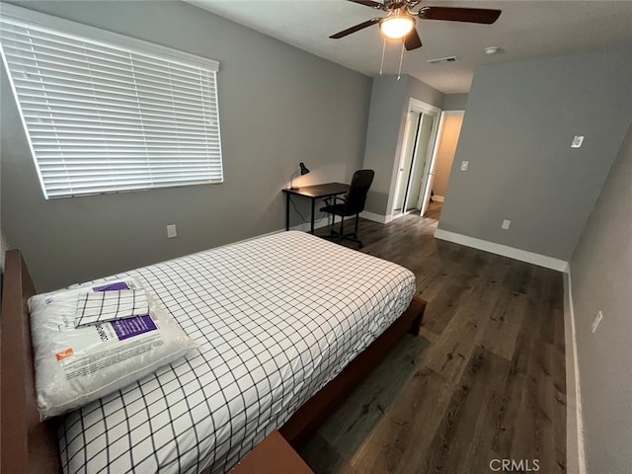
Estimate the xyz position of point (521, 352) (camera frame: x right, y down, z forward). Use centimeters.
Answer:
(150, 84, 183)

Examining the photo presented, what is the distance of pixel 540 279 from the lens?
2.90m

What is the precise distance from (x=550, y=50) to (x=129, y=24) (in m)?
3.88

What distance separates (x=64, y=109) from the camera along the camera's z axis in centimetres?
175

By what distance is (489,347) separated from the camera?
1858mm

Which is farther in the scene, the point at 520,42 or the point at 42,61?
the point at 520,42

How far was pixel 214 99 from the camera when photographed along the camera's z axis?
8.13 feet

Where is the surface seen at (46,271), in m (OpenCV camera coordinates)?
(-2.05, 0.26, 1.92)

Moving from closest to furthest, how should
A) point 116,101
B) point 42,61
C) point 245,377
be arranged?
point 245,377 → point 42,61 → point 116,101

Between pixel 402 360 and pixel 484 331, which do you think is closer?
pixel 402 360

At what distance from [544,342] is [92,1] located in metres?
4.08

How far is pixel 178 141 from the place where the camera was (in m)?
2.36

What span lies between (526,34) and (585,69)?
3.35ft

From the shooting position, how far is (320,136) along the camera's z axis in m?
3.63

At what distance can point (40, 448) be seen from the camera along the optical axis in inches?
22.7

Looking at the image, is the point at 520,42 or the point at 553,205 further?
the point at 553,205

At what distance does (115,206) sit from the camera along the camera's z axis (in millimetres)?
2117

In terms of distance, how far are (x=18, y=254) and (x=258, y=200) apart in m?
2.07

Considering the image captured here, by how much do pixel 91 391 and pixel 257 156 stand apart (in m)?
2.63

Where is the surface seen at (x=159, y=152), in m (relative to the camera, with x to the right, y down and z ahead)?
(-1.41, -0.76, 2.26)

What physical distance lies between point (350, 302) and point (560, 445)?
1260mm

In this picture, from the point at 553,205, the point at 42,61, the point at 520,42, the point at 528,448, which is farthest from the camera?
the point at 553,205

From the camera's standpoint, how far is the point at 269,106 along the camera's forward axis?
2.89m
